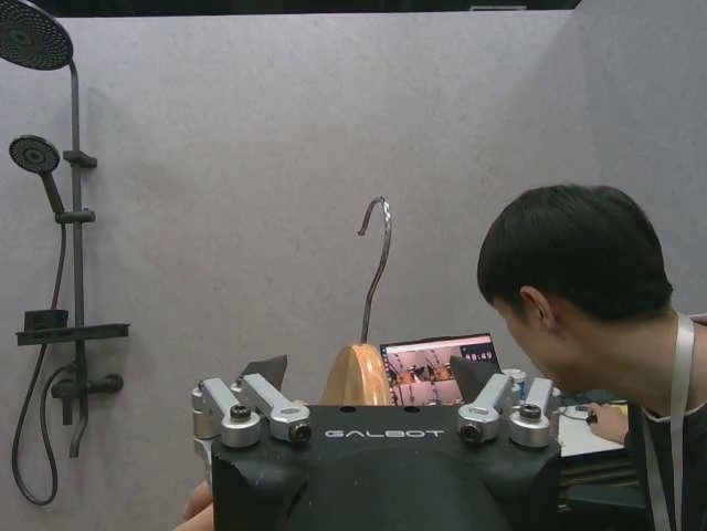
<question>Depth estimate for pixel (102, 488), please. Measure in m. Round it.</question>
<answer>1.1 metres</answer>
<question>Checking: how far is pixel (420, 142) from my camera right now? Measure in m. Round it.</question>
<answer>1.3 metres</answer>
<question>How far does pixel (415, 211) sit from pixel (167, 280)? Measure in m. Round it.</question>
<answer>0.8 metres</answer>
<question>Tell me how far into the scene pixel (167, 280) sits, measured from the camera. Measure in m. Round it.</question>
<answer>1.2 metres</answer>
